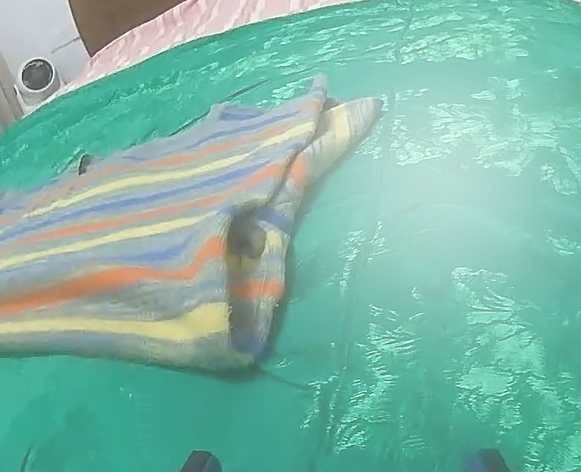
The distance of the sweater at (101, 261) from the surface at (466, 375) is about 18.8 cm.
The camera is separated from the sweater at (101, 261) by 23.8 cm.
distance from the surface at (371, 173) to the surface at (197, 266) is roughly 10.6 cm
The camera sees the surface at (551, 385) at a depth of 11.6 cm.
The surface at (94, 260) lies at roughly 24.5 cm from the camera.
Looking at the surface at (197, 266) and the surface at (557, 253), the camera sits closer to the surface at (557, 253).
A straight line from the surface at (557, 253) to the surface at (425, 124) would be 14.6 cm long.
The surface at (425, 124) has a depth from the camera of 28.4 cm.
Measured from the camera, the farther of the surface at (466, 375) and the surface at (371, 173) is the surface at (371, 173).
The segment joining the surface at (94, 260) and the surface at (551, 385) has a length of 22.2 cm.
